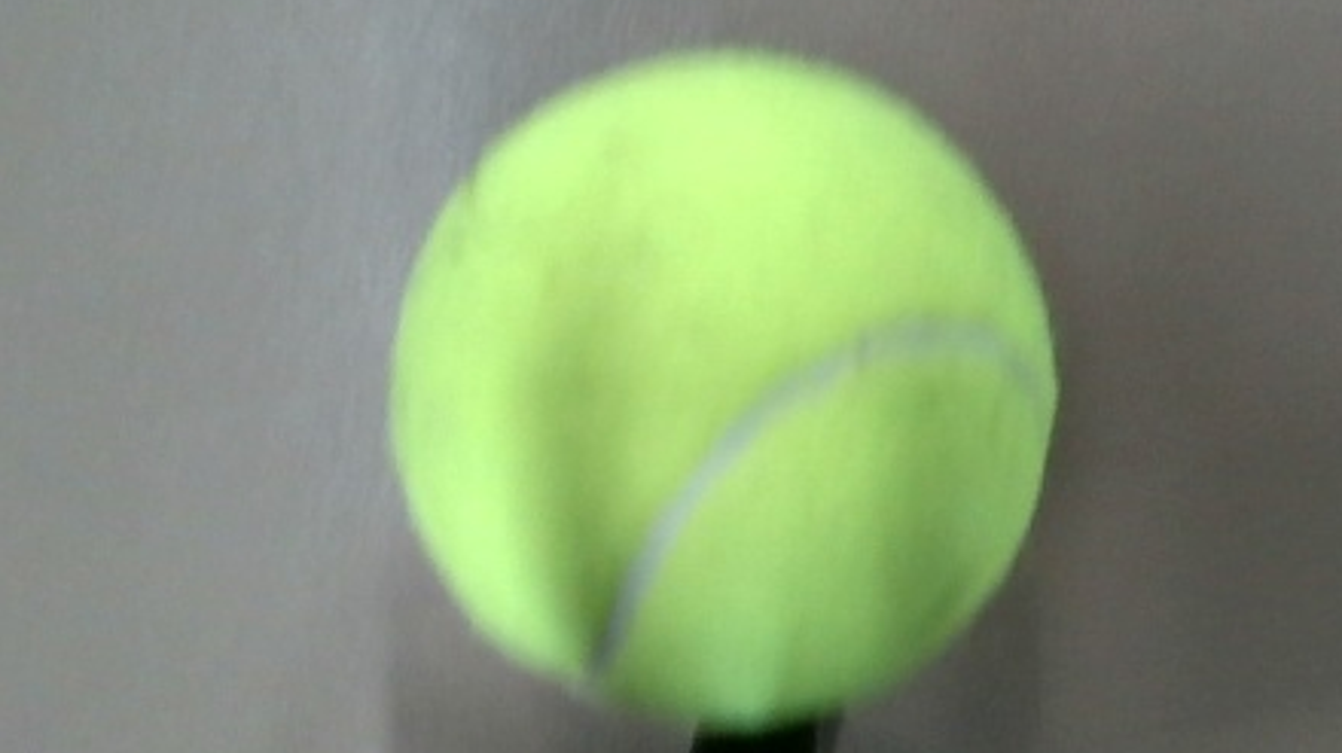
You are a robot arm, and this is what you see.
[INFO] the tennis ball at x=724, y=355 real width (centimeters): 6.6
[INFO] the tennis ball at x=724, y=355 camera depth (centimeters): 11.2
